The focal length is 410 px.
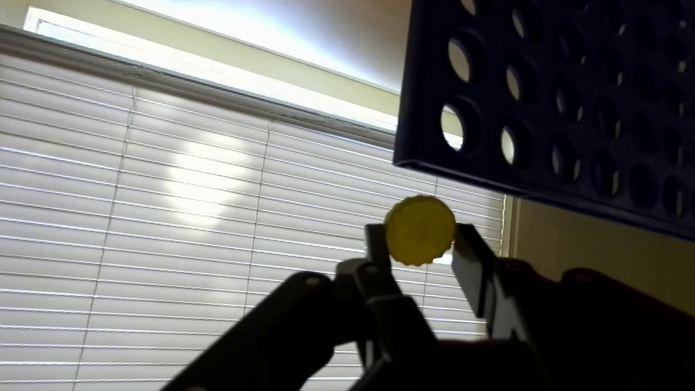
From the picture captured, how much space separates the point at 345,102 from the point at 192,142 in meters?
0.276

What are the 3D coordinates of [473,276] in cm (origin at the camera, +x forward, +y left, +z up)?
(14.2, -4.4, -2.9)

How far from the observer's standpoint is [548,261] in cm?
81.9

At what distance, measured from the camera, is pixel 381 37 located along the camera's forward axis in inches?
20.92

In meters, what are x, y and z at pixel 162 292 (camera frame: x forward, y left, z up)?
(0.558, 0.255, -0.134)

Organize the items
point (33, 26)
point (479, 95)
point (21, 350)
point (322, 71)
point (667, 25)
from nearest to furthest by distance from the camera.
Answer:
1. point (479, 95)
2. point (667, 25)
3. point (21, 350)
4. point (33, 26)
5. point (322, 71)

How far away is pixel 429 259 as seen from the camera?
0.550 feet

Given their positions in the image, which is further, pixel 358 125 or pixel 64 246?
pixel 358 125

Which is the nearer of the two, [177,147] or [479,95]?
[479,95]

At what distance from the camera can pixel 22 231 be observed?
0.496m

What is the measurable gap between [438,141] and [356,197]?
1.738ft

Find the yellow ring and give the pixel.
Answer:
(421, 230)

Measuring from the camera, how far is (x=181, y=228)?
0.574 m

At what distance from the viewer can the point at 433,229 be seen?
6.57 inches

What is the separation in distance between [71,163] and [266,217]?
0.864ft

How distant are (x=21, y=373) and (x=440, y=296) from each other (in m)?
0.625

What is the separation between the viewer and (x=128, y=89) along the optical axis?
0.557m

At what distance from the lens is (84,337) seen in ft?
1.690
